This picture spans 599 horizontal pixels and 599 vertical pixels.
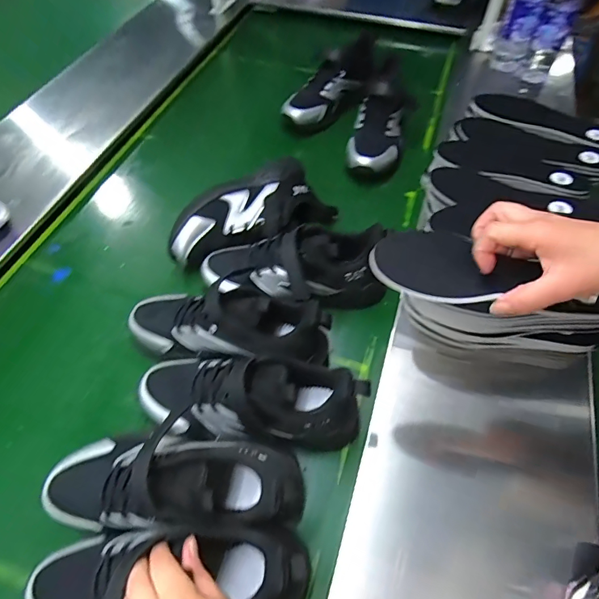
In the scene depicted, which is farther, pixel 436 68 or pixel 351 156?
pixel 436 68

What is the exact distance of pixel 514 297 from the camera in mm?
314

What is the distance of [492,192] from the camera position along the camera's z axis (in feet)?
1.892

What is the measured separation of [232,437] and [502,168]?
50.9cm

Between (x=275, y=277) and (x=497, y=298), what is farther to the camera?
(x=275, y=277)

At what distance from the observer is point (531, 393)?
578 mm

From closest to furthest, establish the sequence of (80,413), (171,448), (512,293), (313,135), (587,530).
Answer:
1. (512,293)
2. (171,448)
3. (80,413)
4. (587,530)
5. (313,135)

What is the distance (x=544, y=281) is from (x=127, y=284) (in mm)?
539

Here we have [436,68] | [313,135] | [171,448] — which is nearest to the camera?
[171,448]

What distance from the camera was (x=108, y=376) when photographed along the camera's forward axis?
0.536 metres

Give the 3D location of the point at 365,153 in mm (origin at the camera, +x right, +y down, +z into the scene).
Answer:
(106, -237, 680)

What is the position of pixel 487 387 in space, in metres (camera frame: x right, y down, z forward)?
(0.258, 0.121, 0.574)

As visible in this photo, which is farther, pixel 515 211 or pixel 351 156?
pixel 351 156

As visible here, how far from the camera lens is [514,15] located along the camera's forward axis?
2.552 ft

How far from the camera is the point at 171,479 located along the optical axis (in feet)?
1.224

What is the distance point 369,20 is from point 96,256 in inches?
31.93

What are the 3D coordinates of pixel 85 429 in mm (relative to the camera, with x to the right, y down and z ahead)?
(-253, 153, 495)

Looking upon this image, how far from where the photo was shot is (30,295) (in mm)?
593

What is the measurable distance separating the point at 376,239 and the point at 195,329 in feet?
0.792

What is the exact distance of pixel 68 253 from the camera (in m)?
0.633

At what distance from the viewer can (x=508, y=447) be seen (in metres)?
0.649

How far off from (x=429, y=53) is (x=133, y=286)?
0.869 m

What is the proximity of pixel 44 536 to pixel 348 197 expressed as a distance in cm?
64.7
